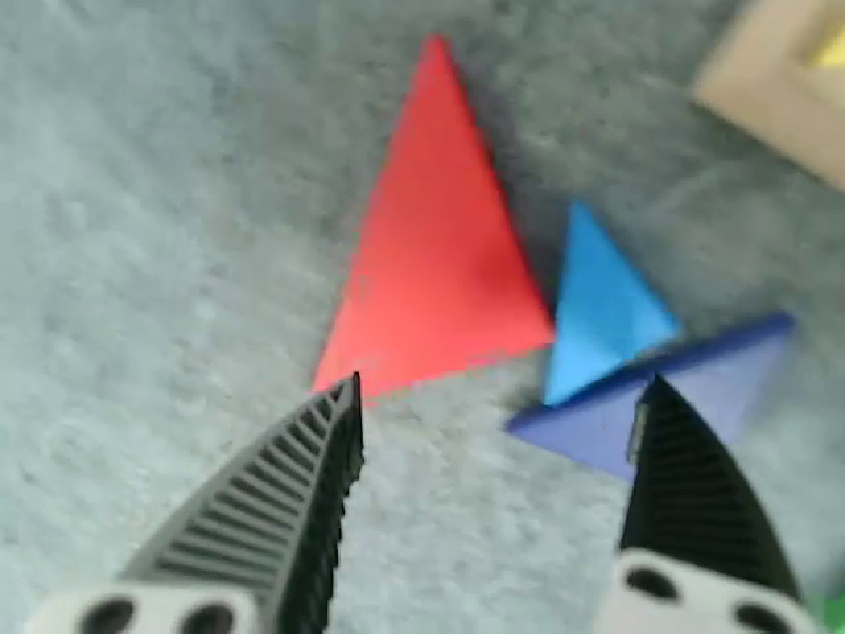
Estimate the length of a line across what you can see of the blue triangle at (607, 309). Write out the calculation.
Actual size ~ 2.6 cm
Edges: (557, 302), (676, 319)
Size in pixels = sqrt((676 - 557)**2 + (319 - 302)**2) = 120 px
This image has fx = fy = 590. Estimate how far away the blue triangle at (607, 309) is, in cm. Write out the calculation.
Distance = focal length * actual size / size in pixels = 590 * 2.6 / 120 = 12.8 cm
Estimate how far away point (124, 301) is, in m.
0.183
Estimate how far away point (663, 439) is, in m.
0.102
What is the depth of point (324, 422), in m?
0.108
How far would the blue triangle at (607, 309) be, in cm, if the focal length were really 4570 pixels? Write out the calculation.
Distance = focal length * actual size / size in pixels = 4570 * 2.6 / 120 = 99.0 cm
